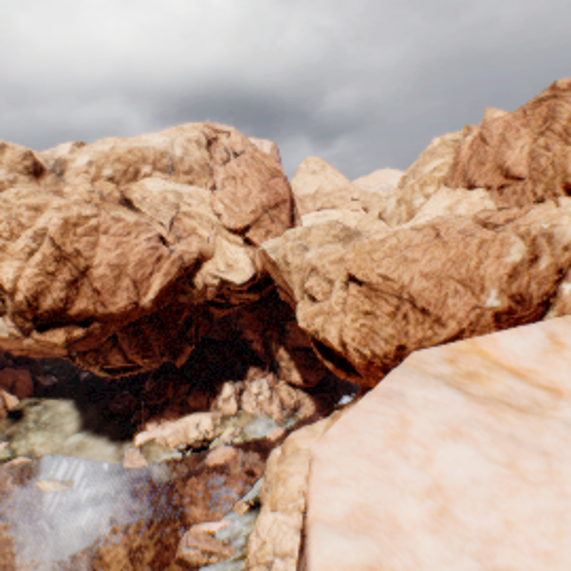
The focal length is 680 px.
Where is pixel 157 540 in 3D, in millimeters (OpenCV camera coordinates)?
(-12362, 23828, 66848)

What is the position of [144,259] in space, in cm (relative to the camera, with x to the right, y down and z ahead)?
(-1576, -319, 7455)

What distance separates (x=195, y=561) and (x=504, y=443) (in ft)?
195

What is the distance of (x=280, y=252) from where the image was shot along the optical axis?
74.9 meters

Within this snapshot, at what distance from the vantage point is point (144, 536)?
68.0m

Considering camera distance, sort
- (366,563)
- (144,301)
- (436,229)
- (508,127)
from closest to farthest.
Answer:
1. (366,563)
2. (436,229)
3. (508,127)
4. (144,301)

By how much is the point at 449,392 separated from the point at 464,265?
2112 inches

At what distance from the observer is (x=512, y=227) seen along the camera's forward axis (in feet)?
197

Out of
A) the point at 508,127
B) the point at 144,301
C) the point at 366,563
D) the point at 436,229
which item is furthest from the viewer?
the point at 144,301

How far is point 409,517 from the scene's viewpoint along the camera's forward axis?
552 cm

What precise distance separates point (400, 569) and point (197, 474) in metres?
80.2

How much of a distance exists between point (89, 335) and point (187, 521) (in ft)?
73.0

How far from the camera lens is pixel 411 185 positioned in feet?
244

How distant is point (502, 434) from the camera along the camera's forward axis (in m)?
6.30

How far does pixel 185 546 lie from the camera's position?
61.3 metres

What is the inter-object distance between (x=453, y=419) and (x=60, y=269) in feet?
228

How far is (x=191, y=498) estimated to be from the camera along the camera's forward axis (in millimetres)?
75758

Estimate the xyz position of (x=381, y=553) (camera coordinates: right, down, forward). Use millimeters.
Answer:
(685, 1919, 5241)

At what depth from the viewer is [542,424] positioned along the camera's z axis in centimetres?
644

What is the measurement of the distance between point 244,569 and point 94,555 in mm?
16078

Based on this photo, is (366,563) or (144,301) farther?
(144,301)

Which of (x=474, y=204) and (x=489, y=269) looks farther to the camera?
(x=474, y=204)

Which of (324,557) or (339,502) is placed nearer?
(324,557)
